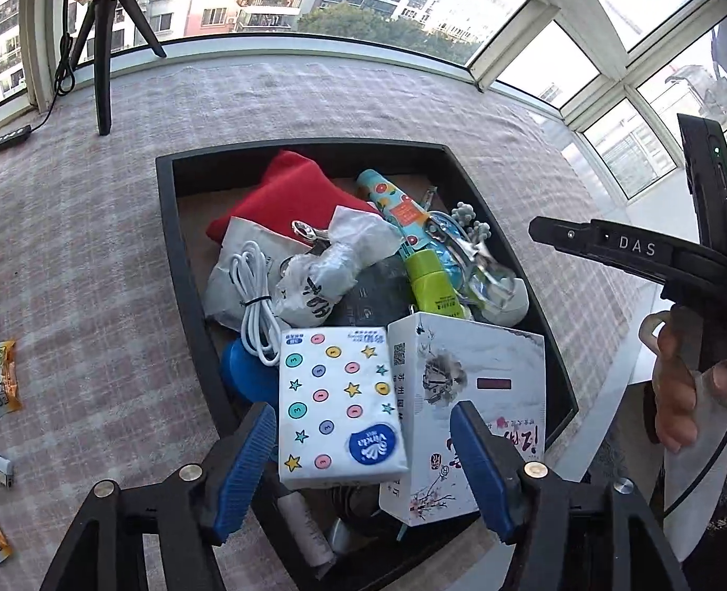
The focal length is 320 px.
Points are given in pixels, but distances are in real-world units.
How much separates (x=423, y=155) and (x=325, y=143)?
0.132 m

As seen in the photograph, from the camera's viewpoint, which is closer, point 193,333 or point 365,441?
point 365,441

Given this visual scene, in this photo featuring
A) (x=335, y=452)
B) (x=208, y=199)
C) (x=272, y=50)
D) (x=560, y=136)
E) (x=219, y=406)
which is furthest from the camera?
(x=560, y=136)

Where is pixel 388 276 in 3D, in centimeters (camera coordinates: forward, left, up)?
(23.9, -1.9, 1.4)

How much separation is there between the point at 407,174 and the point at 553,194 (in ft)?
1.338

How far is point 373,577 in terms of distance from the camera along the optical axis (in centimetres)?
14.9

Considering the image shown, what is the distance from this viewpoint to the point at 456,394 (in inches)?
6.63

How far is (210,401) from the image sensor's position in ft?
0.512

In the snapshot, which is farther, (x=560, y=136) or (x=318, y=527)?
(x=560, y=136)

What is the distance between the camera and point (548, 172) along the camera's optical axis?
2.022ft

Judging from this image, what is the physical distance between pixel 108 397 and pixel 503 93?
105.1 cm

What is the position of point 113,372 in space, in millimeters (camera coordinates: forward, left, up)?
(172, 176, -50)

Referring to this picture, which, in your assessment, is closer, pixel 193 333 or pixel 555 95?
pixel 193 333

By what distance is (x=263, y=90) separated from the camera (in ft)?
1.127

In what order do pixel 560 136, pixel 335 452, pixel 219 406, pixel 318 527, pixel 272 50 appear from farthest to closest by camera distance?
pixel 560 136 > pixel 272 50 > pixel 318 527 > pixel 219 406 > pixel 335 452

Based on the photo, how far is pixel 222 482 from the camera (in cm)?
6.6

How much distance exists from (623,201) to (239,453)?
1480 millimetres

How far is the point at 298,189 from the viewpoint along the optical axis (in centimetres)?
23.8

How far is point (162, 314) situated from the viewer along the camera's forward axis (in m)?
0.204

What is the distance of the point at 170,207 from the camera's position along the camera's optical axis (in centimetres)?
18.9

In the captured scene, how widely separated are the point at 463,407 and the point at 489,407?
0.092 m

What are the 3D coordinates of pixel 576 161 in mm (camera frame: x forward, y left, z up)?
(828, -695, 457)

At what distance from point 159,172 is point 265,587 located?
0.313 metres
